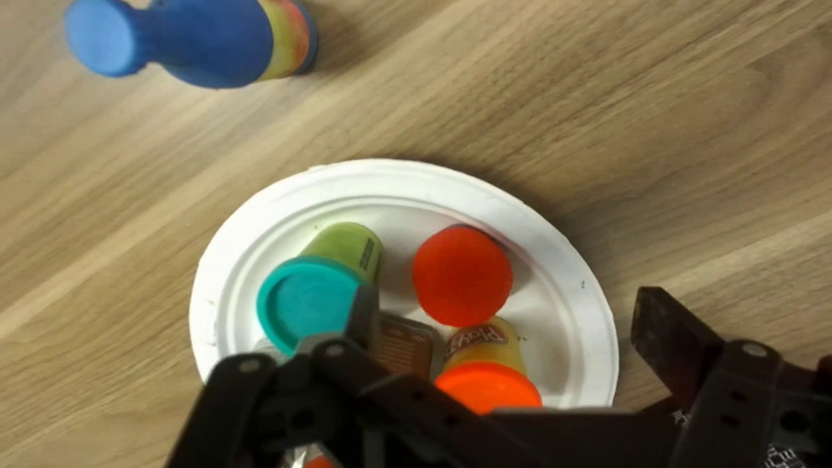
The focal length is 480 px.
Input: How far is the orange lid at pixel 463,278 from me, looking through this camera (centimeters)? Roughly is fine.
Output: about 20 cm
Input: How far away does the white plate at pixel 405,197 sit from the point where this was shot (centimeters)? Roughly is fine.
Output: about 21 cm
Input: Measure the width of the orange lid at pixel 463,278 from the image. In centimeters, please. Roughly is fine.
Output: about 4 cm
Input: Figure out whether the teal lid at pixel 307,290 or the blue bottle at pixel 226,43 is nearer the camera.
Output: the blue bottle
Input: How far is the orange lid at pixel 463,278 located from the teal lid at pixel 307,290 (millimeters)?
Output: about 65 mm
